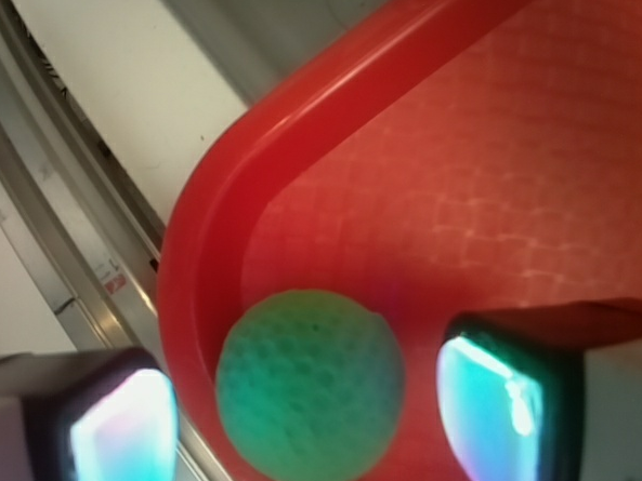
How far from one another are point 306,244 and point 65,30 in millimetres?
113

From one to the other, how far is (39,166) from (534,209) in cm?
15.2

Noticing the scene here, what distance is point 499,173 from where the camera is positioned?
9.7cm

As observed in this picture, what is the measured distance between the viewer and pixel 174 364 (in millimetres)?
90

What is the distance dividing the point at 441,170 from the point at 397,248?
0.024 m

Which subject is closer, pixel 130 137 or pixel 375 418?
pixel 375 418

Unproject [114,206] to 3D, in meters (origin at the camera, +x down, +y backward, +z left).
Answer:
(-0.011, -0.107, 0.064)

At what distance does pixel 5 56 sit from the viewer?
11.2 centimetres

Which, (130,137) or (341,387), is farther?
(130,137)

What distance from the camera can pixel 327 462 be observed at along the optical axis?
74 mm

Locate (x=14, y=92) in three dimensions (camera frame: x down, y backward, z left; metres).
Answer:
(-0.052, -0.111, 0.107)

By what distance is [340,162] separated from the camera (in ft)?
0.329

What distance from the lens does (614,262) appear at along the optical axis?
0.094 m

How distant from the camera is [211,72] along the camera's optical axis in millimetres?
107

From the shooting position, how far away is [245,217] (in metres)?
0.097

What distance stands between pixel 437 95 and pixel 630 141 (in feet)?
0.183

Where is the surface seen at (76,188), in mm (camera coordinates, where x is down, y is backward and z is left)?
(-17, -108, 78)

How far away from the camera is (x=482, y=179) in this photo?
97 millimetres

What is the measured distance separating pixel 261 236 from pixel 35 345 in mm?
87

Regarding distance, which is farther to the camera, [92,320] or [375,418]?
[92,320]

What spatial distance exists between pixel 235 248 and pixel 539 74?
9.7 cm
